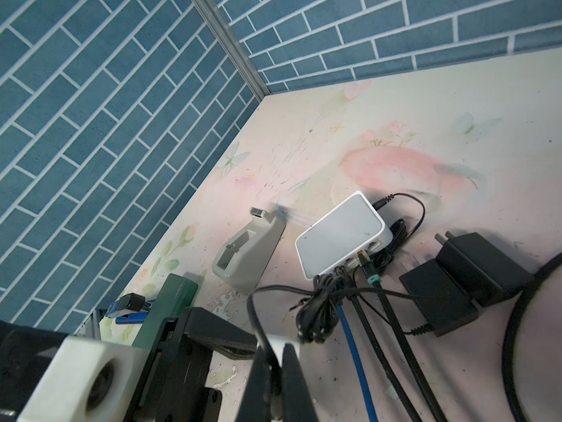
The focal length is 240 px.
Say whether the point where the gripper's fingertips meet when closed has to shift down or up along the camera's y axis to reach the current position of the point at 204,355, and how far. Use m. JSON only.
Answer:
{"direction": "down", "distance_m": 0.055}

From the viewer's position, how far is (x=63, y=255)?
523mm

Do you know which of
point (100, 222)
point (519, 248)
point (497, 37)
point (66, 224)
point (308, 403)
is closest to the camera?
point (308, 403)

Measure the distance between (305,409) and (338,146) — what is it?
39.0 cm

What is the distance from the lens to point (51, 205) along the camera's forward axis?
494mm

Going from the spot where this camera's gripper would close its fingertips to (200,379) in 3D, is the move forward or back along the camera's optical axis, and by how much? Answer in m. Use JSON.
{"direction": "forward", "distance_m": 0.084}

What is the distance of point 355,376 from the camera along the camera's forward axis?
22.0 centimetres

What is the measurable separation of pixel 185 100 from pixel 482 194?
643 millimetres

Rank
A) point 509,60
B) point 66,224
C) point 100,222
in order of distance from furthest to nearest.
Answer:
1. point 100,222
2. point 66,224
3. point 509,60

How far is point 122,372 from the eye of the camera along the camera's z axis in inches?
4.57

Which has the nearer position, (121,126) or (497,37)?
(497,37)

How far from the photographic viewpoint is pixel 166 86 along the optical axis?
23.26 inches

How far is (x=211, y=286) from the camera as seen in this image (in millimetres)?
395

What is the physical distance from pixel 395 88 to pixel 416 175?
0.187 m

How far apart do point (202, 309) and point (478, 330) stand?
0.221 meters

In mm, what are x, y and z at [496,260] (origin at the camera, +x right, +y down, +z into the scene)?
(169, 36, 191)

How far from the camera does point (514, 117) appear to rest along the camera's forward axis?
0.275 m

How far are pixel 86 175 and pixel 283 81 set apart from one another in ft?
1.769

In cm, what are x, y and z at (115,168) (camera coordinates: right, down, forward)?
(-39.6, -9.2, 55.5)

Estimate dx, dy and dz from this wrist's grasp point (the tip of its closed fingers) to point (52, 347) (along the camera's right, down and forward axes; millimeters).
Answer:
(-93, 0, 3)

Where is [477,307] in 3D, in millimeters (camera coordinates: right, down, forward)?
(165, 76, 203)

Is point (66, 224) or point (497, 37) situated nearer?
point (497, 37)

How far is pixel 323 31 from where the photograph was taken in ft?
1.602

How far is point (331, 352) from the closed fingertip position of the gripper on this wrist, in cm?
18.0

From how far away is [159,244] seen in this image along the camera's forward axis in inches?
23.08

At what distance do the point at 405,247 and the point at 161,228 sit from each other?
613 millimetres

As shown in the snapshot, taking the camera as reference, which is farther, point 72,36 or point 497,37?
point 72,36
